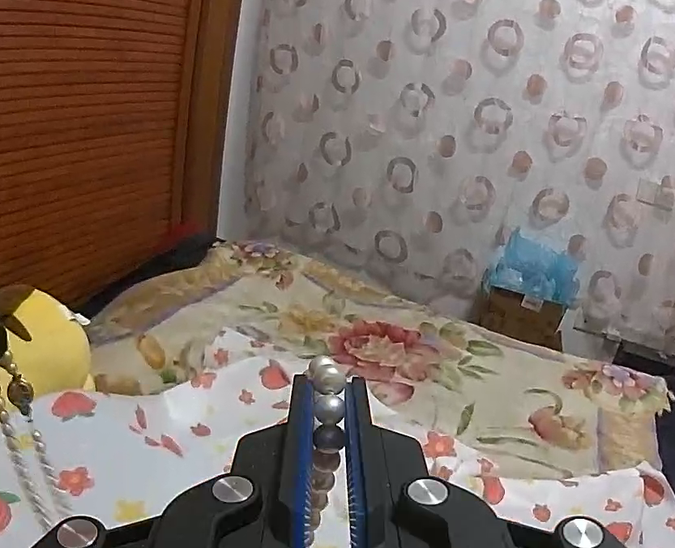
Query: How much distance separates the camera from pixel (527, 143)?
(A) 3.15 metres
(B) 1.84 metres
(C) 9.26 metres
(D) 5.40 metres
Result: B
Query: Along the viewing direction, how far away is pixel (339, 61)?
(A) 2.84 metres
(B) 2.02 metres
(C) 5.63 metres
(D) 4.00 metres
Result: B
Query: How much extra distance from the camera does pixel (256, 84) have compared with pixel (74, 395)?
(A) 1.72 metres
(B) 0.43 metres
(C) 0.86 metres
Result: A
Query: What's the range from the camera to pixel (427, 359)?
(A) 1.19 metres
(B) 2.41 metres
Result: A
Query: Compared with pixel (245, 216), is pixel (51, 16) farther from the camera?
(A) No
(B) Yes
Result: A
